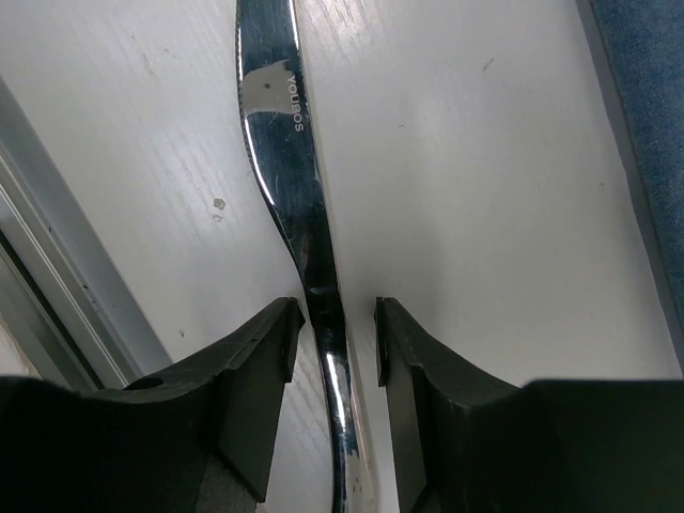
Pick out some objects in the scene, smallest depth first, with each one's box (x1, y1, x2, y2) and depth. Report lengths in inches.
blue cloth: [591, 0, 684, 325]; 4.7 in
silver metal knife: [236, 0, 376, 513]; 5.1 in
gray metal frame: [0, 78, 171, 388]; 5.7 in

